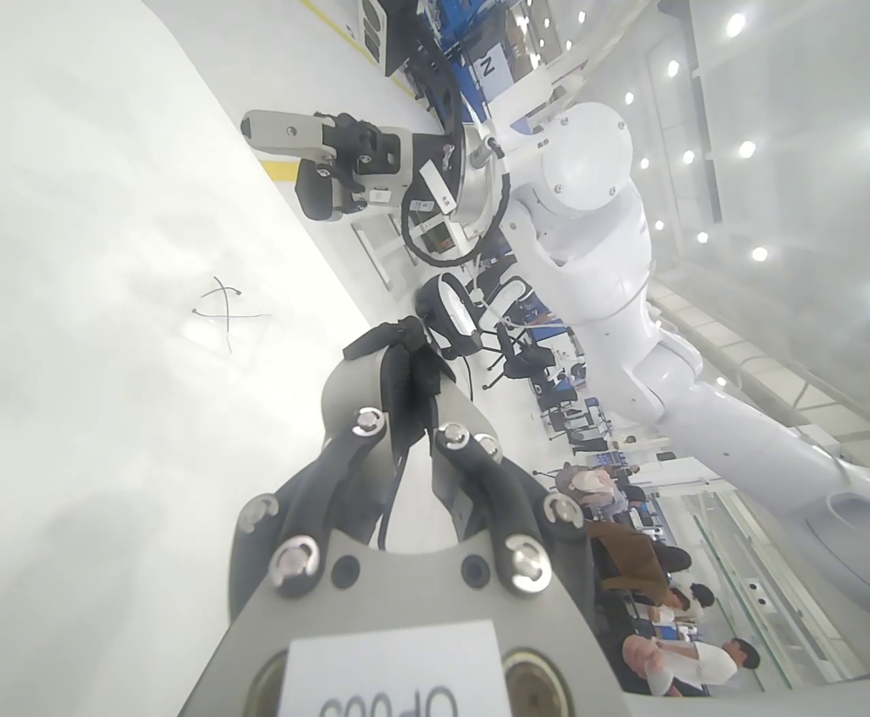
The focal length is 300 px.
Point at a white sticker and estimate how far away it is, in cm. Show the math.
Position in the image: (439, 671)
Edge pixels: (286, 668), (501, 668)
Size in pixels = 501 - 286 = 215 px
Physical size ~ 3.3 cm
Distance = focal length * physical size / size in pixels = 300 * 3.3 / 215 = 4.6 cm
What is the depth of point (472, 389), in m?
2.810
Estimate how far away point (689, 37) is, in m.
3.932
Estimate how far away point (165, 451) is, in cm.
25.8
